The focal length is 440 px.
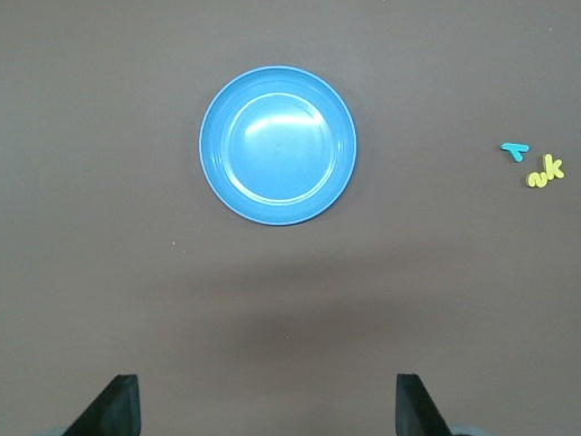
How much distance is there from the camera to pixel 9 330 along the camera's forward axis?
2.000 feet

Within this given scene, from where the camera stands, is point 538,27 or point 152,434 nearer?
point 538,27

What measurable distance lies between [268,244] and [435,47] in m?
0.333

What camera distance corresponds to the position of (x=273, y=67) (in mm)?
537

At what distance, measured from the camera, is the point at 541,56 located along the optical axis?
54.8 cm

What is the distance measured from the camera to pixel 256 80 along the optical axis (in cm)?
54.7

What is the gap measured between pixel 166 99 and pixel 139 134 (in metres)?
0.058

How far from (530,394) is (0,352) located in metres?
0.748

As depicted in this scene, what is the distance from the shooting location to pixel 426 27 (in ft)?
1.796

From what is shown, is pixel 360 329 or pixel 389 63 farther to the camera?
pixel 360 329

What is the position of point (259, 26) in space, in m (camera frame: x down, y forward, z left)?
(-0.243, 0.553, 0.040)

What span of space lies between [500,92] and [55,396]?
73.7 centimetres

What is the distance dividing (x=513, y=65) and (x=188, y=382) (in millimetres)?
607

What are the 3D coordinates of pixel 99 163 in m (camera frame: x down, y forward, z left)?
(-0.072, 0.578, 0.253)

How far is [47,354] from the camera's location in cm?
61.2

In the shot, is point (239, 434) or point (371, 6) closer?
point (371, 6)

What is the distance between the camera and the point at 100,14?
1.823ft

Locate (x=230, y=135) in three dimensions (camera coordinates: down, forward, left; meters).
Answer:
(-0.106, 0.561, 0.076)

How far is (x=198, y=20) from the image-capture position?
0.554m

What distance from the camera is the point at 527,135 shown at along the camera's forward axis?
0.560 meters

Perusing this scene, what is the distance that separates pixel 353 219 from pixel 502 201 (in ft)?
0.654
